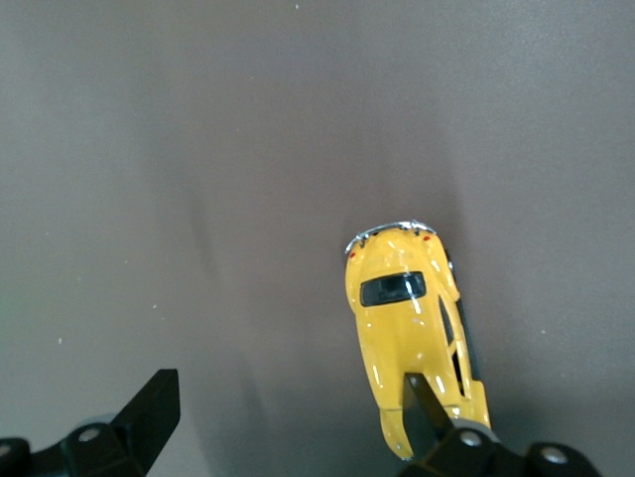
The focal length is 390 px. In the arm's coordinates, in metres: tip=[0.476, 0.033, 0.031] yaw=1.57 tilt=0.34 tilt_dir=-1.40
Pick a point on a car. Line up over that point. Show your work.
Car: pixel (407, 318)
Spot straight below the gripper: (321, 344)
Gap right in the picture ≈ 0.046 m
Gap up in the picture ≈ 0.031 m
Picture right, in the arm's axes = (cos(yaw), sin(yaw)) = (cos(1.57), sin(1.57)) = (0.001, 1.000)
Picture up, in the arm's axes = (-sin(yaw), cos(yaw)) = (-1.000, 0.001)
Move = gap right · picture right + gap up · picture up = 0.046 · (0.001, 1.000) + 0.031 · (-1.000, 0.001) = (-0.031, 0.046) m
Target = tip + move = (0.476, 0.033) + (-0.031, 0.046) = (0.445, 0.079) m
Length of the move = √((-0.031)² + 0.046²) = 0.055 m
Lined up to begin with (within 0.02 m)? 0.055 ≥ 0.02, so no
